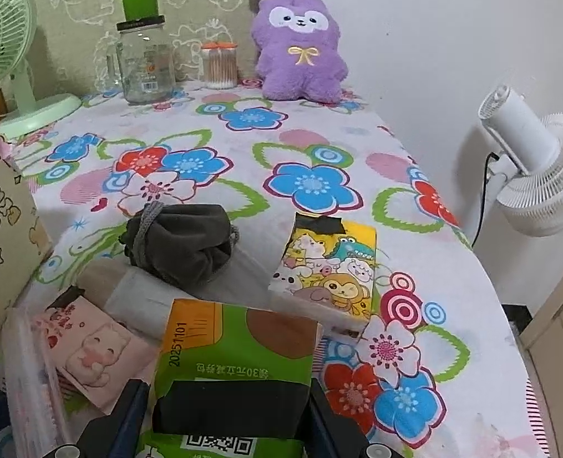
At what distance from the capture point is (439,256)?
22.9 centimetres

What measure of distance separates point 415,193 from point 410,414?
0.683ft

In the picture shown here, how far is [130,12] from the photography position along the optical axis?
1.306 feet

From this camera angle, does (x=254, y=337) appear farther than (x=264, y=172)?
No

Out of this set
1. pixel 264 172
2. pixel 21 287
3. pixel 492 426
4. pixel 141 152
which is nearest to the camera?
pixel 492 426

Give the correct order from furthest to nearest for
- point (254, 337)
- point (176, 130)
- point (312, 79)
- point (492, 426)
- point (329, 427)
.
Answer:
point (312, 79), point (176, 130), point (492, 426), point (254, 337), point (329, 427)

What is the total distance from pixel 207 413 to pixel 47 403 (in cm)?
7.1

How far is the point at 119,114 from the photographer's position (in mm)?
449

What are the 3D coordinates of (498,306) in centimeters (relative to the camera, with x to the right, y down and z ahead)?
(15.2, 4.3, 19.7)

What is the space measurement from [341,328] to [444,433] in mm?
74

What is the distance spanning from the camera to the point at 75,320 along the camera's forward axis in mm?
152

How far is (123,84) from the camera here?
45.7cm

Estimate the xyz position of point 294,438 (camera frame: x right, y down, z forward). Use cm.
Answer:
(0.6, 5.8, 8.4)

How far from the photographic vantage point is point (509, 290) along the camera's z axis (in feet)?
3.296

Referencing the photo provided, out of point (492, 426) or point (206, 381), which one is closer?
point (206, 381)

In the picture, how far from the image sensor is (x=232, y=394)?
91mm

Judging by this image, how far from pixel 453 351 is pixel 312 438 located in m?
0.119

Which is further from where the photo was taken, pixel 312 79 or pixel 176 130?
pixel 312 79

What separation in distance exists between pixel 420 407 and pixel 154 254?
15.5cm

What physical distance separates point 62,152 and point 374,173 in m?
0.350

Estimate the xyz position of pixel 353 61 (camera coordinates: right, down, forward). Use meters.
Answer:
(0.147, -0.323, 0.592)

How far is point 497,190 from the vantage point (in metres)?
0.579

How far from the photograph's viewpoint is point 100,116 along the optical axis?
1.460 ft
